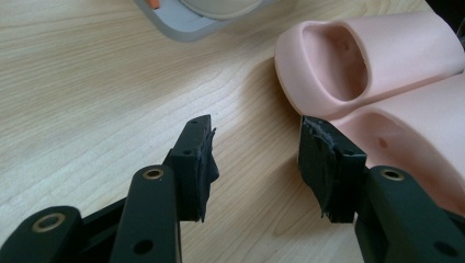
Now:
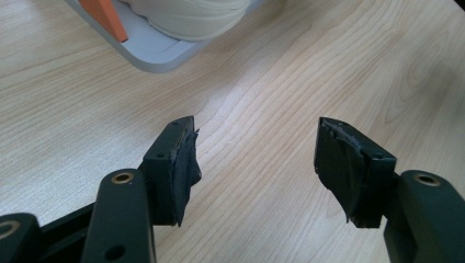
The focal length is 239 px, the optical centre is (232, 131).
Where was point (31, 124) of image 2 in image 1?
[70, 63]
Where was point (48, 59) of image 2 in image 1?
[89, 14]
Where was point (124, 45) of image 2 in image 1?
[156, 12]
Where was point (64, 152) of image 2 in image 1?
[94, 91]
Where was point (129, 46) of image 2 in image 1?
[160, 13]
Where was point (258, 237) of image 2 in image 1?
[253, 192]
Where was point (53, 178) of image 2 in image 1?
[83, 110]
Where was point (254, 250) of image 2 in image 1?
[249, 202]
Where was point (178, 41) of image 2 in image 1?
[201, 16]
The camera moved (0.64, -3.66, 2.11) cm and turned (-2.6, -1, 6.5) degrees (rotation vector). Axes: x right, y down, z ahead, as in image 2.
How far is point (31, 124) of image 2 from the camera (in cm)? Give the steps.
In image 1: (70, 63)
Lens distortion: small
Without the rotation = (70, 63) rotated by (2.6, 1, -6.5) degrees = (67, 71)
Parallax in y = 71 - 124 = -53 px
Pixels from centre = 71 - 131 = -60 px
Depth = (focal length × move down - pixels from centre × move ahead) / parallax = (239 × (-3.66) - (-60) × 2.11) / (-53) = (-874.74 - (-126.6)) / (-53) = -748.14 / (-53) = 14.1 cm
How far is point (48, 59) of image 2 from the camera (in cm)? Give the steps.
In image 1: (89, 14)
Lens distortion: small
Without the rotation = (89, 14) rotated by (2.6, 1, -6.5) degrees = (79, 19)
Parallax in y = 19 - 59 = -40 px
Pixels from centre = 19 - 131 = -112 px
Depth = (focal length × move down - pixels from centre × move ahead) / parallax = (239 × (-3.66) - (-112) × 2.11) / (-40) = (-874.74 - (-236.32)) / (-40) = -638.42 / (-40) = 16.0 cm
